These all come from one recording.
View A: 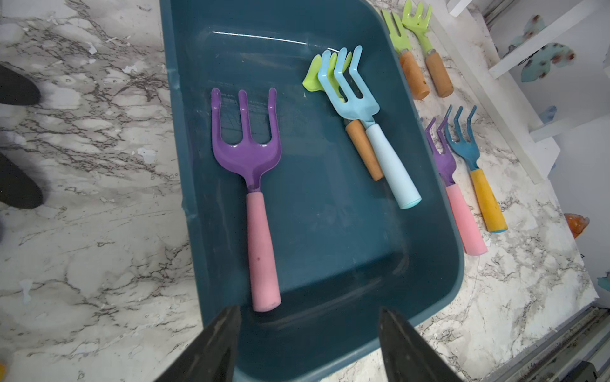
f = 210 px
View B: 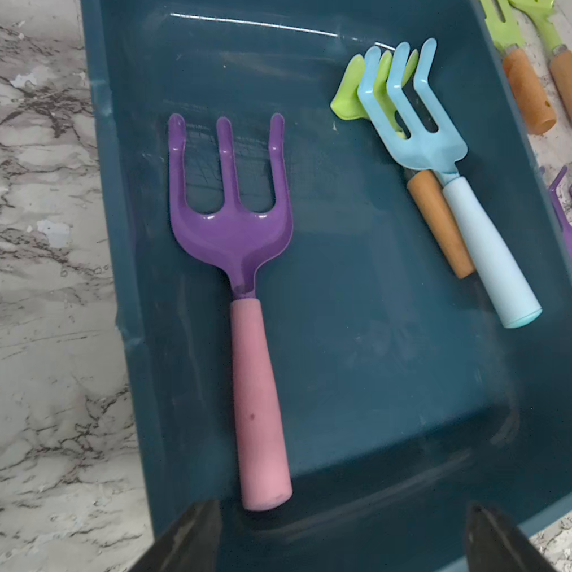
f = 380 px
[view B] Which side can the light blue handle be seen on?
right
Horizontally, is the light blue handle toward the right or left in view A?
right
